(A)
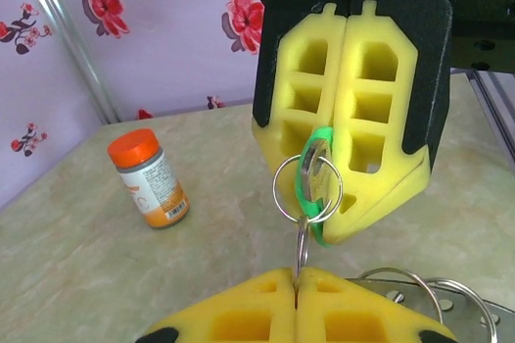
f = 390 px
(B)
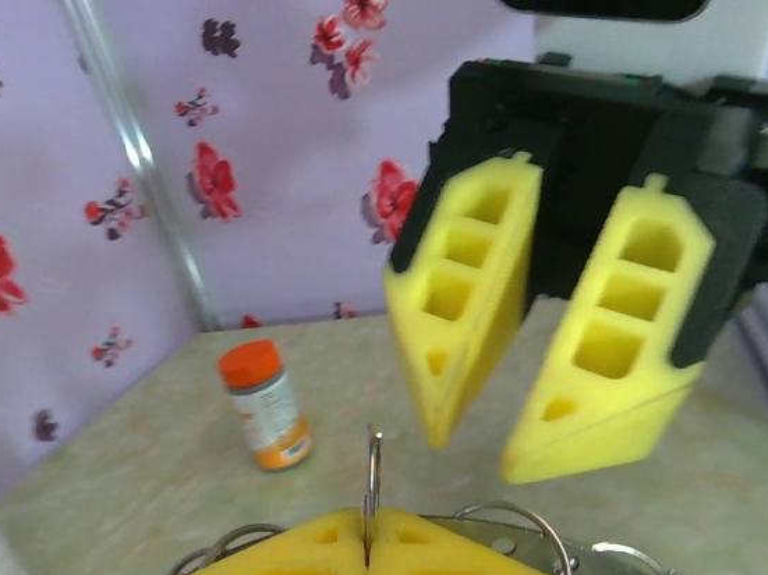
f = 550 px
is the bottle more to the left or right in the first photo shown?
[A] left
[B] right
A
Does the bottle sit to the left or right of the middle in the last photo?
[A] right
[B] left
B
